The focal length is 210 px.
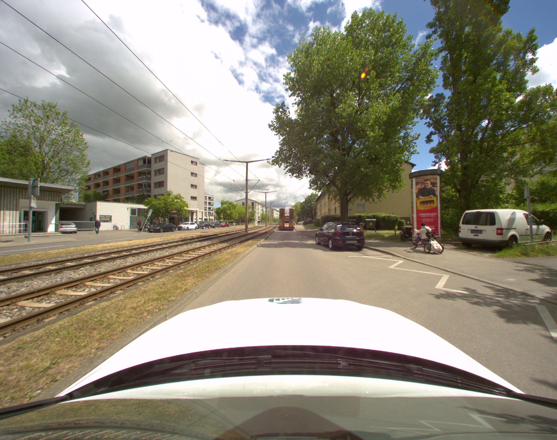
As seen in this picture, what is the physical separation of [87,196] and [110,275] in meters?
76.4

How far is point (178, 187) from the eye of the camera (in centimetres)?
4596

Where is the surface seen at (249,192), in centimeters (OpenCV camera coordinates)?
(-451, -355, 2829)

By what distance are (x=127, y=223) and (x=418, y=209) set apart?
4686 centimetres

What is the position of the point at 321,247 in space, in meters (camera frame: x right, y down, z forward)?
(2.20, 1.58, 11.71)

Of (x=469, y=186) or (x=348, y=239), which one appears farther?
(x=469, y=186)

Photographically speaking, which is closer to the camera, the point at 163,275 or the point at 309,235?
the point at 163,275

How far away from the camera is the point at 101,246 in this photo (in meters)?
13.1

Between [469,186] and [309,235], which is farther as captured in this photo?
[309,235]

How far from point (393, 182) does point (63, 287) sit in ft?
71.5

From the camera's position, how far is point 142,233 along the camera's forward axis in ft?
95.1

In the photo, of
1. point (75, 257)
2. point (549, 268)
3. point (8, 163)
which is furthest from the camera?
point (8, 163)

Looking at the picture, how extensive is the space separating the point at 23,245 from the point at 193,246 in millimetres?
12433

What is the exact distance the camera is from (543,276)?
5.26 meters

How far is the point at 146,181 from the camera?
46397mm

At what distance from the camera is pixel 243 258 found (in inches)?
332

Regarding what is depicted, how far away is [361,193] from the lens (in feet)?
71.9

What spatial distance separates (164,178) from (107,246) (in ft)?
118

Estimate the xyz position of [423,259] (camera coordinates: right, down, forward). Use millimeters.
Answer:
(5270, 1492, 7803)

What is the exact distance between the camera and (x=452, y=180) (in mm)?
13706

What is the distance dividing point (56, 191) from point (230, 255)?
24.1m

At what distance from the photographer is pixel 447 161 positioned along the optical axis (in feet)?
43.4

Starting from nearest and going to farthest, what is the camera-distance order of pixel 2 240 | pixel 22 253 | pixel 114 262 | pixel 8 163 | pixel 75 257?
pixel 114 262 < pixel 75 257 < pixel 22 253 < pixel 2 240 < pixel 8 163
